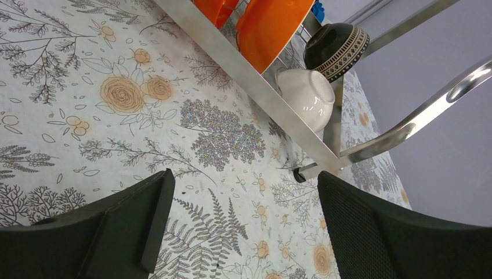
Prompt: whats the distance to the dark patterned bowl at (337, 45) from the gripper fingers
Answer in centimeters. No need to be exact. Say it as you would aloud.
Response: Thirty-two centimetres.

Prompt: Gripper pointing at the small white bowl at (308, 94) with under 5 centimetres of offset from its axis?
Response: Nope.

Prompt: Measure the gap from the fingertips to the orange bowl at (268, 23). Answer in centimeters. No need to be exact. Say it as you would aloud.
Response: Eighteen centimetres.

